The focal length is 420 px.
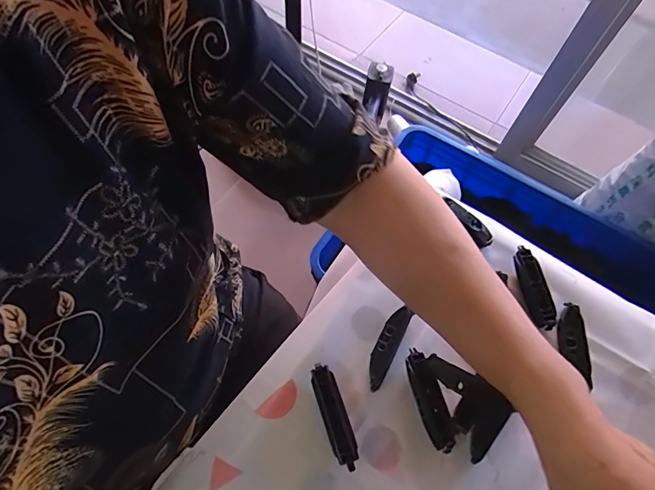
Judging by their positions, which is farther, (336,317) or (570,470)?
(336,317)

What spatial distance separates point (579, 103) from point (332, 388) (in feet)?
4.644

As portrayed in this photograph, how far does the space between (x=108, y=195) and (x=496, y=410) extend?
0.316 meters

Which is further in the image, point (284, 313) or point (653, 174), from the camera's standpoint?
point (653, 174)

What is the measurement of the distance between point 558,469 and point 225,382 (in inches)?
12.11

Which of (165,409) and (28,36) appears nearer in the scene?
(28,36)

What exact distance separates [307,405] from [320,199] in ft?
0.579

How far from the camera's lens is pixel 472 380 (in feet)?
1.123

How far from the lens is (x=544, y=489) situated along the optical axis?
331mm

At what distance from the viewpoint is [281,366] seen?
1.239ft

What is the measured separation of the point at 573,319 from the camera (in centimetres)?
39.9

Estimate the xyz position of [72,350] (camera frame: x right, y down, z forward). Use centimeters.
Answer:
(-15.0, 6.2, 25.0)

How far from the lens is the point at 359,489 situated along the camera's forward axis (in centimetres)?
33.2

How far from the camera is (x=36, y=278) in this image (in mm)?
213

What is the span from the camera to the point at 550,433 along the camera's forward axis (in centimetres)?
25.3

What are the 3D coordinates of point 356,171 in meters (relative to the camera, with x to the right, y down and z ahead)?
(0.020, -0.050, 0.289)

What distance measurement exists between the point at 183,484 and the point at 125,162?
0.853 ft

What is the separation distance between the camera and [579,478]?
241 mm

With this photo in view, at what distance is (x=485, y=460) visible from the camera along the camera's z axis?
0.340 metres

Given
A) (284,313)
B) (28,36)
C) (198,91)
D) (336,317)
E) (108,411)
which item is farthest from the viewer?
(284,313)

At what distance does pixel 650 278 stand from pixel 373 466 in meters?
0.705

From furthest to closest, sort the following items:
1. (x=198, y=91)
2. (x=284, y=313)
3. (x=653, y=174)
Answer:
(x=653, y=174) → (x=284, y=313) → (x=198, y=91)

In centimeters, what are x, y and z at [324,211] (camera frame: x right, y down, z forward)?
(-0.2, -2.5, 31.3)
